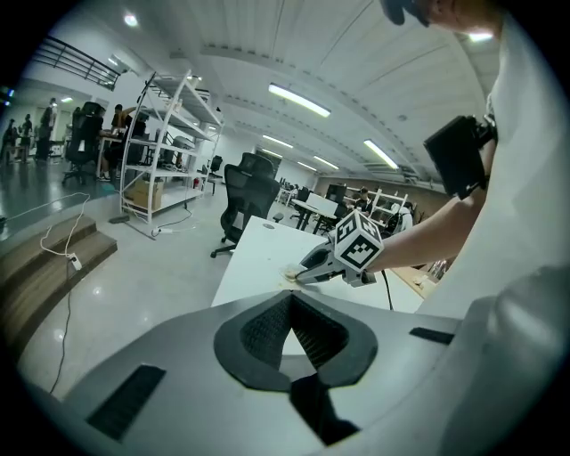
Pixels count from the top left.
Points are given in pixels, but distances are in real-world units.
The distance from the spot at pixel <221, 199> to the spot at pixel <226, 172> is 9.5ft.
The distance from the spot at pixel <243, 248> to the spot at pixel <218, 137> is 11.7ft.
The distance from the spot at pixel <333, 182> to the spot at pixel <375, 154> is 9.3ft.
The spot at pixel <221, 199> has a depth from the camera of 11.6ft.
